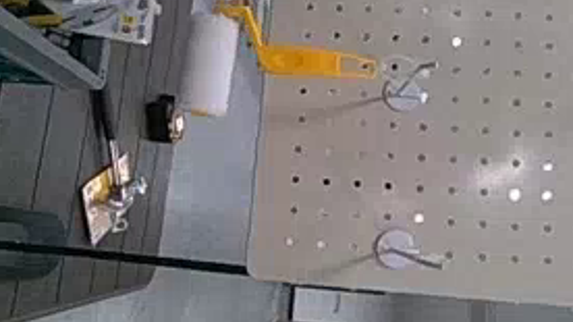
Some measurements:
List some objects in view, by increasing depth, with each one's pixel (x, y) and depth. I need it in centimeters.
1. yellow paint roller: [210, 61]; 35.1 cm
2. metal tool: [123, 192]; 72.1 cm

